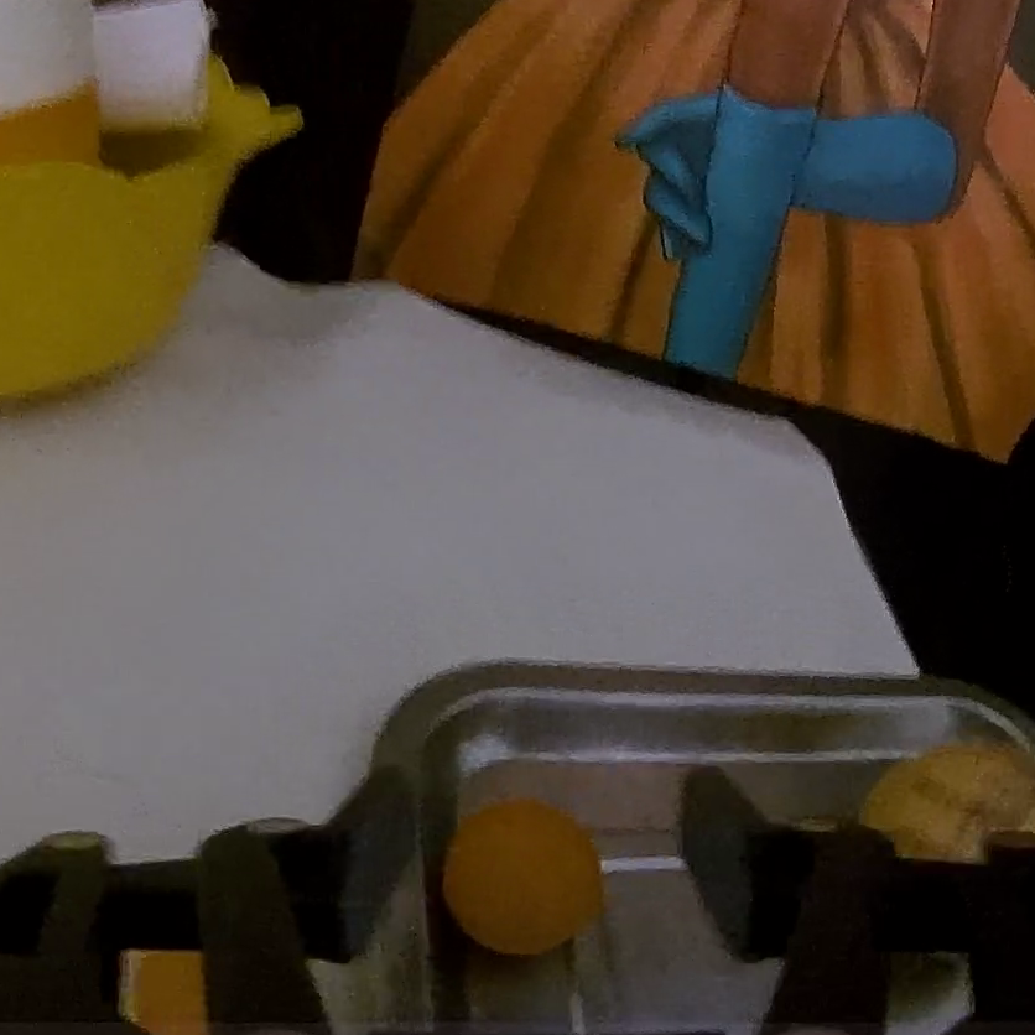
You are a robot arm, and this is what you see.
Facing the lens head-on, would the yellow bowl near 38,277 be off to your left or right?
Right.
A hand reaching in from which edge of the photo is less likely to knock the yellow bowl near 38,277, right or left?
Right.
